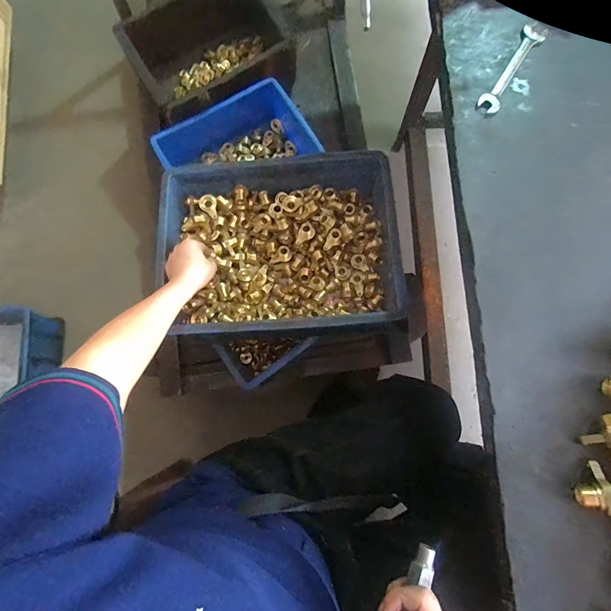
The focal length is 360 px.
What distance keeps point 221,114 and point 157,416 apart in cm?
76.1

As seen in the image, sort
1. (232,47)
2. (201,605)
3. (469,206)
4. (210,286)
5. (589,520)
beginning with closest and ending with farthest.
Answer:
1. (201,605)
2. (589,520)
3. (469,206)
4. (210,286)
5. (232,47)

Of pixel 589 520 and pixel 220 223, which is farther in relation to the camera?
pixel 220 223

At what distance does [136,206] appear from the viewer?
3.637 feet

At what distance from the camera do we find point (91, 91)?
117.1cm

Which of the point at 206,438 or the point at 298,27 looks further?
the point at 298,27

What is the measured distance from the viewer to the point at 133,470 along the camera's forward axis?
822 millimetres

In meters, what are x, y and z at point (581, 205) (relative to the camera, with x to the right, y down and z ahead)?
(0.338, -0.122, 0.434)

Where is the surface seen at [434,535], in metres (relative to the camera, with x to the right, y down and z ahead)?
(0.182, 0.325, 0.502)

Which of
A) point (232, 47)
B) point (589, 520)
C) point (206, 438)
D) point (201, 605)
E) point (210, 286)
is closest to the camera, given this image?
point (201, 605)

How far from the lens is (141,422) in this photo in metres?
0.825

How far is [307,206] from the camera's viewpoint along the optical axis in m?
0.674

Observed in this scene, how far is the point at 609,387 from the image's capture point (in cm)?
35.8

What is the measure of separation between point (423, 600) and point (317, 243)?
56.1 cm

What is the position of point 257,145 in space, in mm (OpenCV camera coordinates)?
(-130, -434, 963)

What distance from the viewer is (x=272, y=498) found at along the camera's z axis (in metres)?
0.443

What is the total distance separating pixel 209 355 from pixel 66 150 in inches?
34.77

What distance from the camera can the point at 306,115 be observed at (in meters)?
1.009

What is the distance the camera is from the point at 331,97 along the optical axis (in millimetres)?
1005

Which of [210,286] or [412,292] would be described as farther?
[412,292]

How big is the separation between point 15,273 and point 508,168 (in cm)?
130.9

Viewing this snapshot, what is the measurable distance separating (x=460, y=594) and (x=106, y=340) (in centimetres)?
53.2

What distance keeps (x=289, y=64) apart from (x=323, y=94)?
5.32 inches
